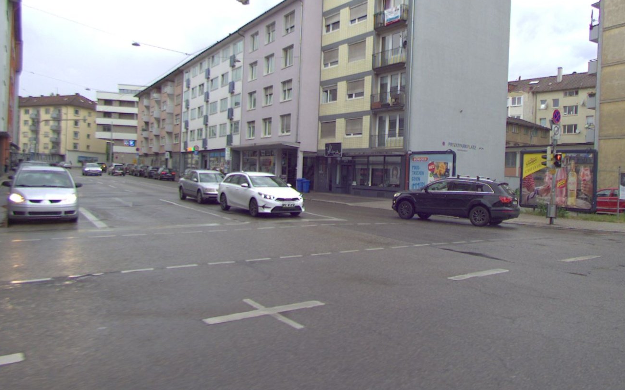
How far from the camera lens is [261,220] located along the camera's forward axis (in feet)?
52.5

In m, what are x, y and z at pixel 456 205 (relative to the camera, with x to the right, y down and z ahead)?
(5.31, 0.37, 17.18)

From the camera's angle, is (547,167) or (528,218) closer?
(528,218)

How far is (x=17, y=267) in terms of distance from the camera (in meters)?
8.26

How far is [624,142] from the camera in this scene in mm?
34433

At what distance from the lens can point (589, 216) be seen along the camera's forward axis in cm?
2117

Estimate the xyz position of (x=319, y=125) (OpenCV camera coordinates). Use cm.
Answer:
(57, -550, 3854)

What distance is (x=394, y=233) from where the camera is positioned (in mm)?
13348

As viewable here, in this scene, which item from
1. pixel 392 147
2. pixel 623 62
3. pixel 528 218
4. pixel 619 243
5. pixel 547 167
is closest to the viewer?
pixel 619 243

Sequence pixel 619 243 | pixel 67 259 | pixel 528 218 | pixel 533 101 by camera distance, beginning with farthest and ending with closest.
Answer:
pixel 533 101 → pixel 528 218 → pixel 619 243 → pixel 67 259

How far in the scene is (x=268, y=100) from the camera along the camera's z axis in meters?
43.6

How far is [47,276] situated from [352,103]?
29428mm

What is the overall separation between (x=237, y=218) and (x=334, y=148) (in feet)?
63.0

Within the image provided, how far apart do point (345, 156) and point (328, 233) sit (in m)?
23.4

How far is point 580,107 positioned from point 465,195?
63.6 meters

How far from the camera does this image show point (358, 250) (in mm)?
10356

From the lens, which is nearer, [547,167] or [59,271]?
[59,271]

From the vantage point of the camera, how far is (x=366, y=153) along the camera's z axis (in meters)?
32.0

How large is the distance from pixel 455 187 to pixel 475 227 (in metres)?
1.98

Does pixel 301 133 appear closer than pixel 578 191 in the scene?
No

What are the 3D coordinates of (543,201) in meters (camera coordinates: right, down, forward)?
(11.49, 0.33, 22.82)

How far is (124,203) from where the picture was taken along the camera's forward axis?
857 inches

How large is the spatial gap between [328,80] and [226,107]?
60.1ft
